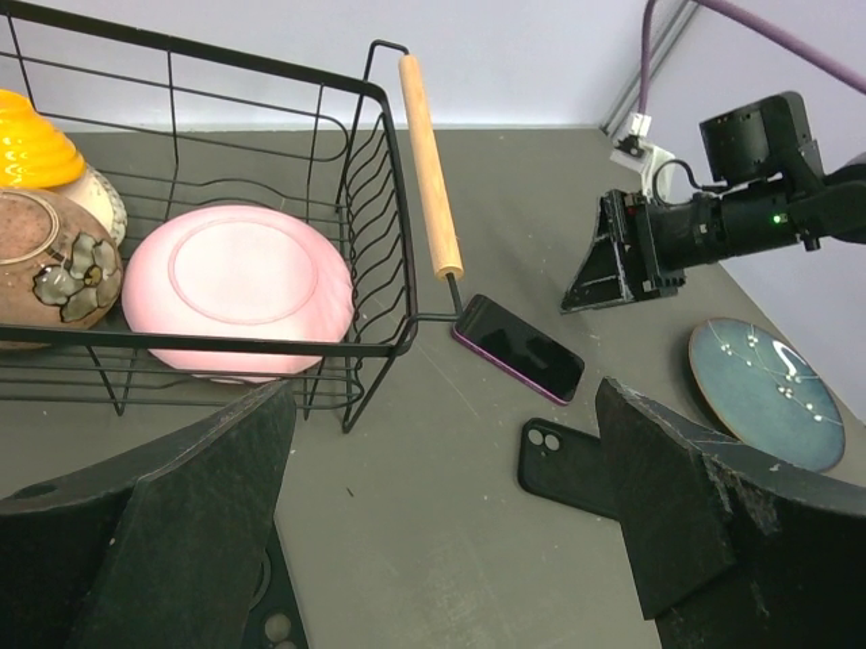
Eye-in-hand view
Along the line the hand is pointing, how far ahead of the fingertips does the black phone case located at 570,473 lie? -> 0.133 meters or so.
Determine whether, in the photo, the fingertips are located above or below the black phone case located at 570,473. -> In the photo, the fingertips are above the black phone case located at 570,473.
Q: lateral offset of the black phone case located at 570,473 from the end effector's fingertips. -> 0.121 meters to the right, more or less.
